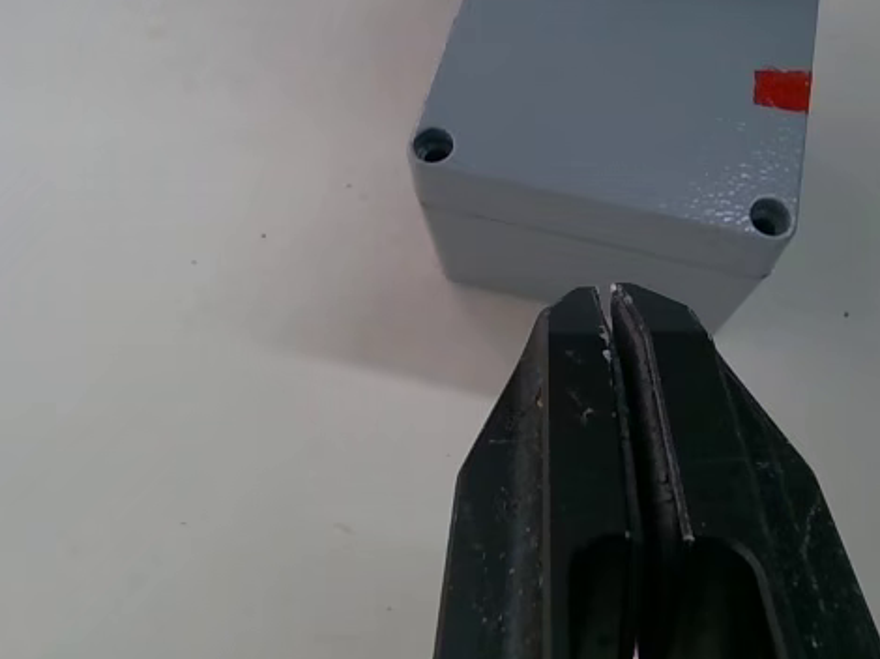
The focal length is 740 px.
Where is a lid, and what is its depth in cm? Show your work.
Position in the image: (628, 64)
Endpoints: (450, 32), (808, 111)
Size in the image = sqrt((808 - 450)^2 + (111 - 32)^2) = 367 px
True size: about 7.0 cm
Depth = focal length * true size / size in the image = 740 * 7.0 / 367 = 14.1 cm
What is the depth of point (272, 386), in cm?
17.6
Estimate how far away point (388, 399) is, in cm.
17.4
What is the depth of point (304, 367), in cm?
17.7
